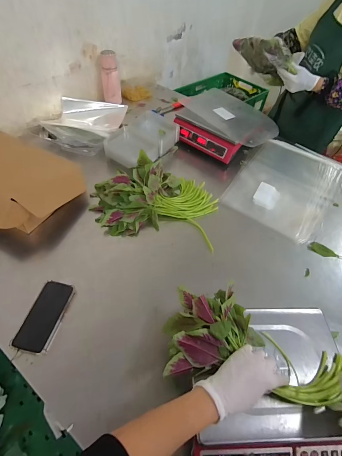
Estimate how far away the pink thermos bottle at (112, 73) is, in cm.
117.3
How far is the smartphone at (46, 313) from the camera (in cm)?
60.3
